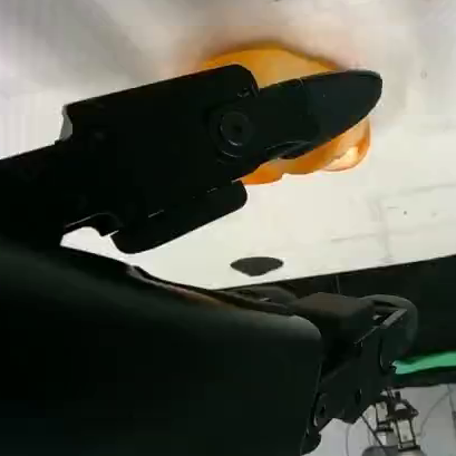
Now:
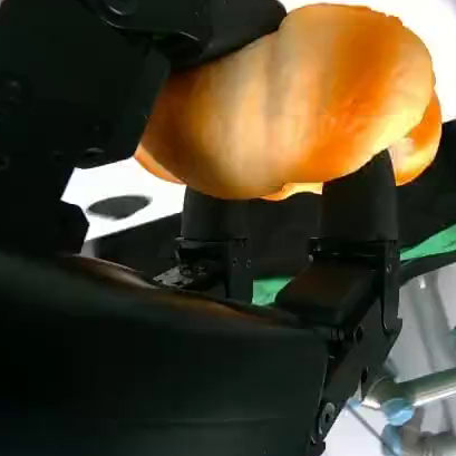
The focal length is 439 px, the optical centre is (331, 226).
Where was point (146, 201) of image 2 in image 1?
[278, 262]
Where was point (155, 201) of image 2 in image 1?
[285, 265]
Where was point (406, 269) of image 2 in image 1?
out of view
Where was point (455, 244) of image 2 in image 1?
out of view
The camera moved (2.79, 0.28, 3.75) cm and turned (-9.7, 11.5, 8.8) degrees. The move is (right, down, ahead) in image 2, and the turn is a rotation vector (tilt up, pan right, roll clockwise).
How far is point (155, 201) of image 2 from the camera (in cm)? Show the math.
Match in image 1: (285, 265)
Lens distortion: small
Corrected for the turn = (285, 265) rotated by (9.7, -11.5, -8.8) degrees = (194, 204)
Shift in x = 194 − 155 = 39 px
Pixels from centre = 194 − 331 = -137 px
Depth = (focal length × move right − pixels from centre × move ahead) ÷ shift = (439 × 2.79 − (-137) × 3.75) ÷ 39 = (1224.81 − (-513.75)) ÷ 39 = 1738.56 ÷ 39 = 44.6 cm
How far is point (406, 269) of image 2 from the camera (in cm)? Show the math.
Match in image 1: out of view, so can't triangulate
Estimated depth ≈ 107.6 cm
